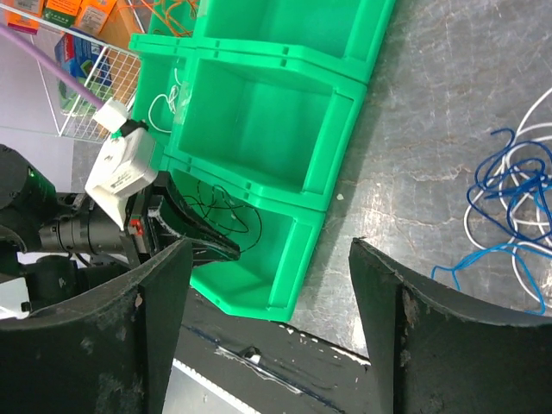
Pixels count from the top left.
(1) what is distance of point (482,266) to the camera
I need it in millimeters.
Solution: 267 mm.
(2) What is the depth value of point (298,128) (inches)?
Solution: Maybe 14.6 in.
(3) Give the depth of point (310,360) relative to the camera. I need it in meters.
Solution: It's 0.360 m away.
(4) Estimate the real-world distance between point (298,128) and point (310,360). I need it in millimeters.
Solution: Estimated: 250 mm.
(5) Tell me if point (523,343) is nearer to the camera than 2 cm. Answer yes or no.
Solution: no
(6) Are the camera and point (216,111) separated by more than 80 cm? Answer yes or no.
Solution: no
